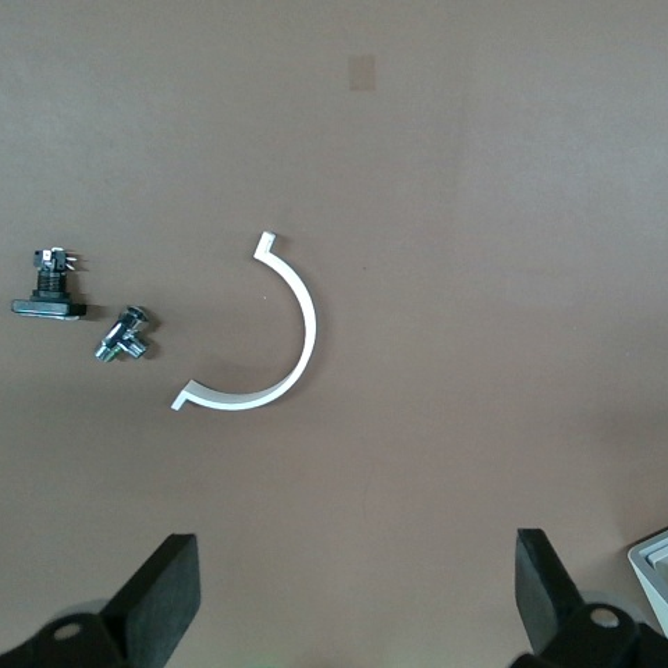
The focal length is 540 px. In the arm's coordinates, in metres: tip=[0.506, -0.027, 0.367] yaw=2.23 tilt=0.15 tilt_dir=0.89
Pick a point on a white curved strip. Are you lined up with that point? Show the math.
White curved strip: at (309, 327)
Where the gripper would land: (370, 316)
Gap right in the picture ~ -0.059 m
Gap up in the picture ~ -0.007 m
Picture right, in the arm's axes = (cos(yaw), sin(yaw)) = (cos(2.23), sin(2.23)) = (-0.612, 0.790)
Picture up, in the arm's axes = (-sin(yaw), cos(yaw)) = (-0.790, -0.612)
Move = gap right * picture right + gap up * picture up = -0.059 * (-0.612, 0.790) + (-0.007) * (-0.790, -0.612) = (0.042, -0.042) m
New position = tip + move = (0.506, -0.027) + (0.042, -0.042) = (0.548, -0.069) m
Distance to move = sqrt(0.042**2 + (-0.042)**2) = 0.059 m
Lined up (within 0.02 m)? 0.059 >= 0.02, so no
